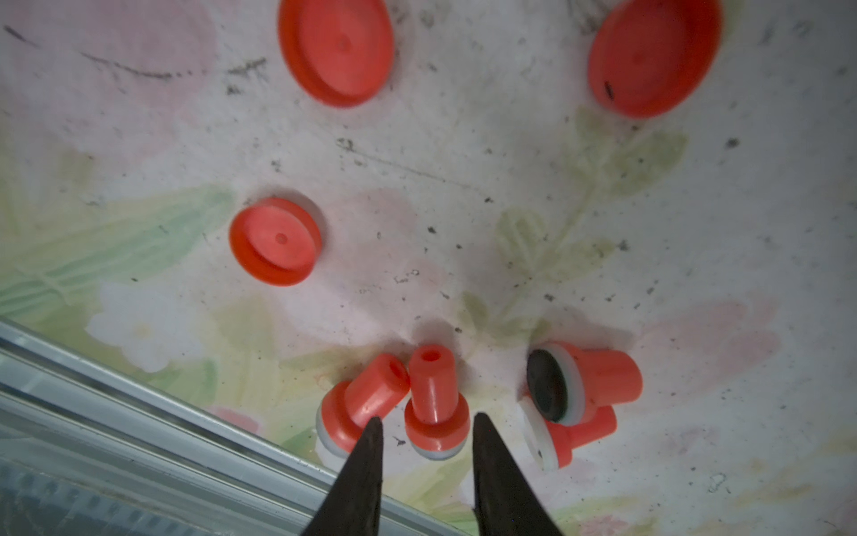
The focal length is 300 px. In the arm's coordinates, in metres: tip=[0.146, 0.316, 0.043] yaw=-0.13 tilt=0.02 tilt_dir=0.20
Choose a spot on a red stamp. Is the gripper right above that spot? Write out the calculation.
Red stamp: pixel (433, 399)
Where the gripper would land: (425, 394)
Offset right in the image ≈ 0.002 m
Offset up in the image ≈ -0.002 m
Image right, in the arm's axes = (cos(yaw), sin(yaw)) = (cos(-0.13), sin(-0.13)) = (0.992, -0.130)
Image up, in the arm's axes = (-sin(yaw), cos(yaw)) = (0.130, 0.992)
Move = offset right × image right + offset up × image up = 0.002 × (0.992, -0.130) + (-0.002) × (0.130, 0.992) = (0.002, -0.002) m
New position = tip + move = (0.146, 0.316) + (0.002, -0.002) = (0.148, 0.314) m
Length of the move = √(0.002² + (-0.002)²) = 0.003 m
Lined up (within 0.02 m)? 0.003 < 0.02, so yes
